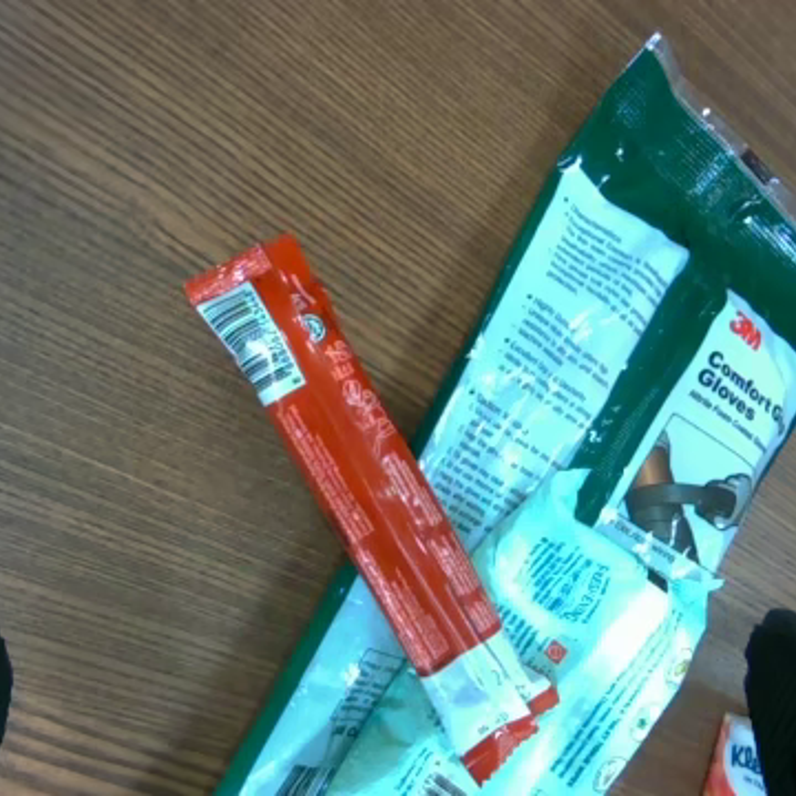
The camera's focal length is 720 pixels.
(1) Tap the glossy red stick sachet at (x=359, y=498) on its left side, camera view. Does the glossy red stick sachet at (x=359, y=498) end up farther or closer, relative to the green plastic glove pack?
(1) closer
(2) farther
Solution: (1)
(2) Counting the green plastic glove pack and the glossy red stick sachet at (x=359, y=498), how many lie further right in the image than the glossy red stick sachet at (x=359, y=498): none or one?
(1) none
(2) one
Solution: (2)
